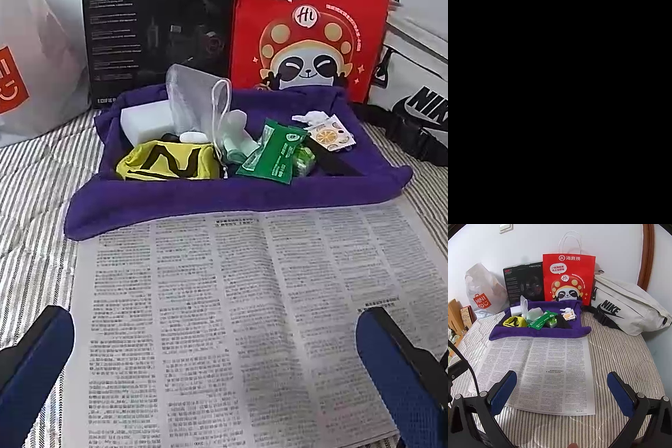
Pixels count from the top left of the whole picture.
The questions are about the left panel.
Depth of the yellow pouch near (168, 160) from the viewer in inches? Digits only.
15.4
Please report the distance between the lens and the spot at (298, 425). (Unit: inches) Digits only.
9.1
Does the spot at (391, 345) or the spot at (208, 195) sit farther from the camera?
spot at (208, 195)
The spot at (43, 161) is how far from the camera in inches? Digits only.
16.9
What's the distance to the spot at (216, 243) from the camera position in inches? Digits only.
13.8
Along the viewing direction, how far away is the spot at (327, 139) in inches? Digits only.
18.5
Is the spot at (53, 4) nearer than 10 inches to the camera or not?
No
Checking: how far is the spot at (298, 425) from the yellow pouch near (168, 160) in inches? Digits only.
11.6
